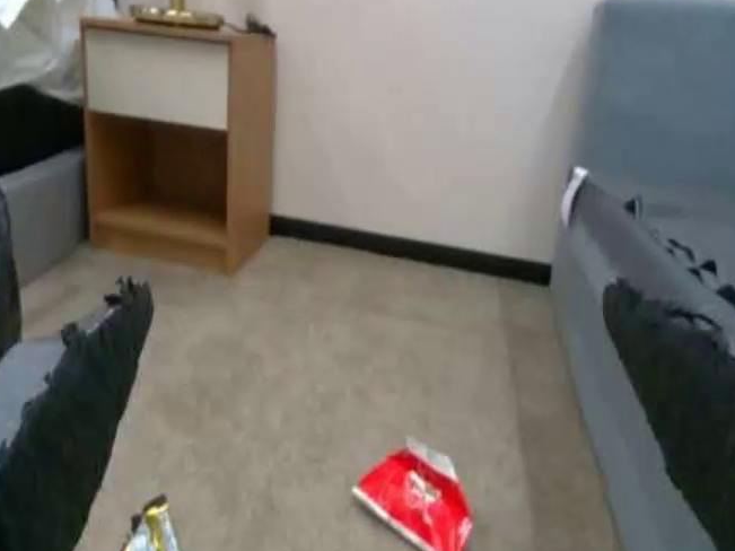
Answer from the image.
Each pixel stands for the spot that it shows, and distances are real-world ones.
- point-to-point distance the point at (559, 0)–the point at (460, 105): 0.30 metres.
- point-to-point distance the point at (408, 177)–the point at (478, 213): 0.21 metres.
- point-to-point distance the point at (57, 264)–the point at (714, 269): 1.28 metres.
